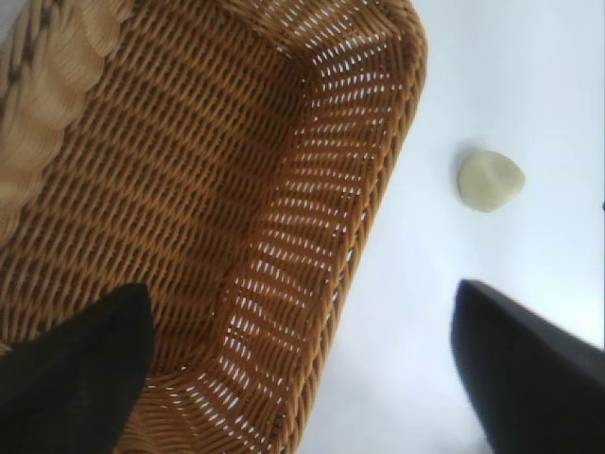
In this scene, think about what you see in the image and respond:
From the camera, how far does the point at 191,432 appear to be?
0.813ft

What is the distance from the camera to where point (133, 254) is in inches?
11.04

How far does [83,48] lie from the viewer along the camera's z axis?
0.735 ft

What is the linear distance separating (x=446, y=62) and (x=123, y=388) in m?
0.42

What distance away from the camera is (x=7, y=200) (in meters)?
0.23

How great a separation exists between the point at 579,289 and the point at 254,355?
1.651 ft

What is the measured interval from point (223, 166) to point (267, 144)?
0.117ft

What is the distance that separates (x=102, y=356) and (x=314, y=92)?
0.27 metres

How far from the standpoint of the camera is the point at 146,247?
28.2cm

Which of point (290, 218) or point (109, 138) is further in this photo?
point (290, 218)

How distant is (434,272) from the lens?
45.9 cm

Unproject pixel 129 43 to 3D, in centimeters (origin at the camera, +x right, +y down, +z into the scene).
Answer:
(-9.8, -9.3, 26.9)

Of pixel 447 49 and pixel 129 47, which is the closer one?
pixel 129 47

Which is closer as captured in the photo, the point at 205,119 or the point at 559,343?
the point at 559,343

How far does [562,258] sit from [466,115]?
24.7cm

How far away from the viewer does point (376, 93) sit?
29.9 cm

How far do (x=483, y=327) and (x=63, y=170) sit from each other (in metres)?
0.23

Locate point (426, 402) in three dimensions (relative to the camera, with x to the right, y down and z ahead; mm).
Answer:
(112, 178, 464)

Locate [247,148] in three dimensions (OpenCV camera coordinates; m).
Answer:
(-0.040, -0.043, 0.319)

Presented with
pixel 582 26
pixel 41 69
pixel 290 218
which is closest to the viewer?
pixel 41 69

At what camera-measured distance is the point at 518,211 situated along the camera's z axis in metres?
0.53

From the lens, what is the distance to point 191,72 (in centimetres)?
29.2

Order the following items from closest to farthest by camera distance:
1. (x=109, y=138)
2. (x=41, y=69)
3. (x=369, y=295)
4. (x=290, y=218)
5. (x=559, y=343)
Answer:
(x=559, y=343), (x=41, y=69), (x=109, y=138), (x=290, y=218), (x=369, y=295)
